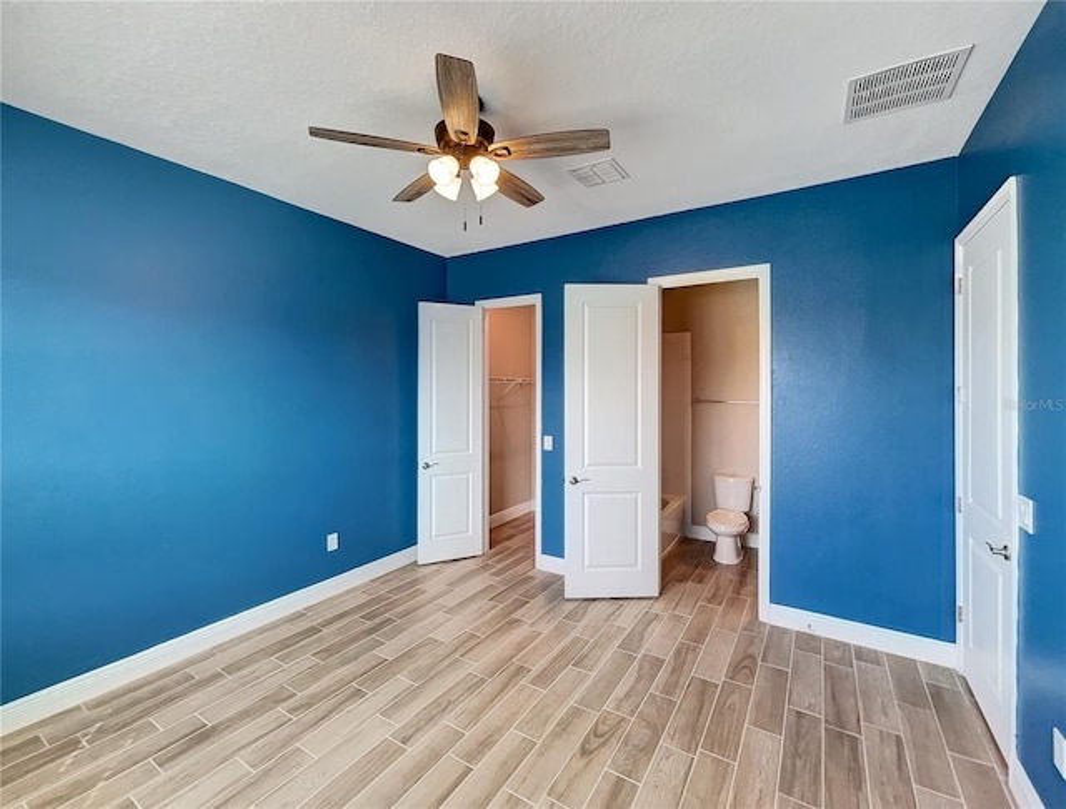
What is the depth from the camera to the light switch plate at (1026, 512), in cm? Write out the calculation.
Opposite edges: (1026, 496), (1026, 533)
Actual span across the line of sight ≈ 13.5 cm
Span in pixels = 533 - 496 = 37 px
Focal length ≈ 430 px
Distance = focal length * actual span / span in pixels = 430 * 13.5 / 37 = 156.9 cm
